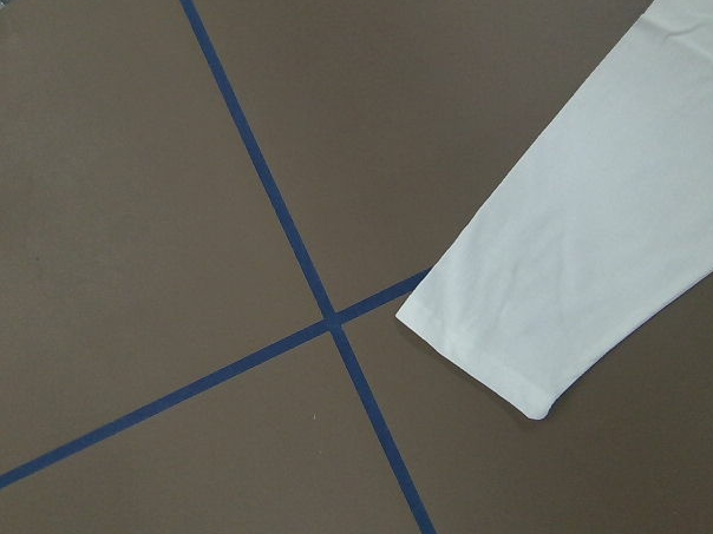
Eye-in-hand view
Input: What distance separates the spot at pixel (354, 125) from the camera?
[1] 0.668 m [2] 0.443 m
Output: 2
Input: How far does the spot at pixel (172, 158) lie from the point of view of this shot?
[1] 0.219 m [2] 0.974 m [3] 0.462 m [4] 2.055 m
Output: 3
Input: Range to the spot at pixel (446, 139)?
[1] 0.430 m [2] 1.113 m [3] 1.791 m [4] 0.692 m
Output: 1
Input: Give the depth of the spot at pixel (28, 90) relative to the camera.
[1] 0.491 m [2] 1.058 m
Output: 1
Input: Give the 3D distance separating the spot at pixel (446, 139) and the spot at pixel (172, 158).
[1] 0.108 m [2] 0.051 m [3] 0.227 m [4] 0.024 m
Output: 3
Input: Depth reading at the spot at pixel (229, 125)?
[1] 2.351 m [2] 0.458 m [3] 0.790 m [4] 1.363 m
Output: 2
